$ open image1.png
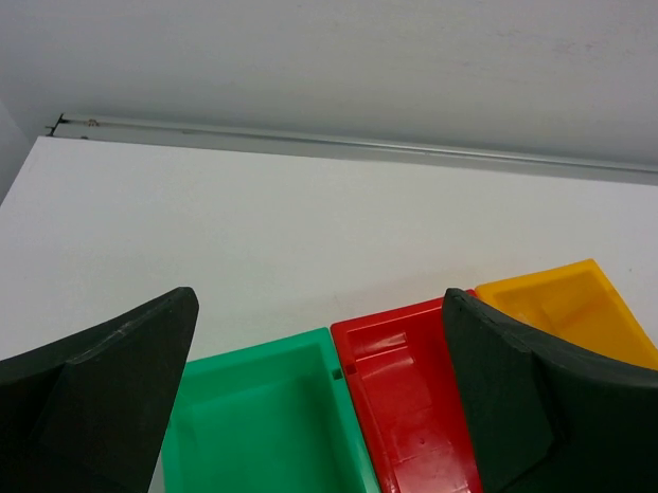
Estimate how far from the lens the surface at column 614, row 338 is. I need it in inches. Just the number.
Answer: 13.0
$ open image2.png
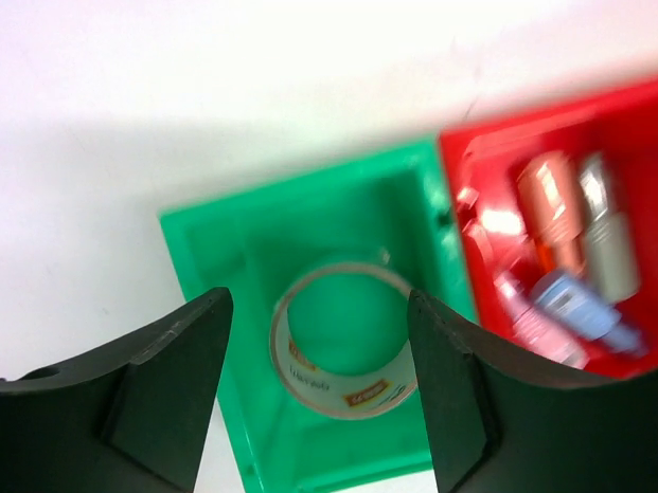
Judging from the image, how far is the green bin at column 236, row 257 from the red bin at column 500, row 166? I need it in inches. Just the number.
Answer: 6.3
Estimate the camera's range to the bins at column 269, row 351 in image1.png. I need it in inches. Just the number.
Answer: 10.9
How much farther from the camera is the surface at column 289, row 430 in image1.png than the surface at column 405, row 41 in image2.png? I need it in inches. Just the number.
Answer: 3.4
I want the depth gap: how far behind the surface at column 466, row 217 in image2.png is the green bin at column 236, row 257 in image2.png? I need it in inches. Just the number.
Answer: 2.5
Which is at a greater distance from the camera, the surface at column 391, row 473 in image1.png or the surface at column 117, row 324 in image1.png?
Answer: surface at column 391, row 473 in image1.png
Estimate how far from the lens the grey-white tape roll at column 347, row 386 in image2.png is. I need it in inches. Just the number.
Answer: 9.6
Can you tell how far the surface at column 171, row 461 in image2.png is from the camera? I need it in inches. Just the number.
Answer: 3.8
